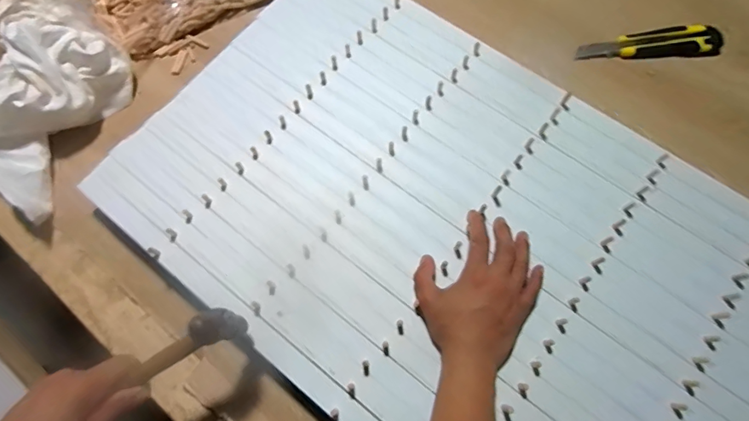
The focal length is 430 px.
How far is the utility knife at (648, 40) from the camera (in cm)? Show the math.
Edges: (578, 47), (723, 41)
True span across the view ~ 20.2 cm
Span in pixels = sqrt((723 - 578)**2 + (47 - 41)**2) = 145 px
Depth = focal length * true span / span in pixels = 430 * 20.2 / 145 = 59.9 cm
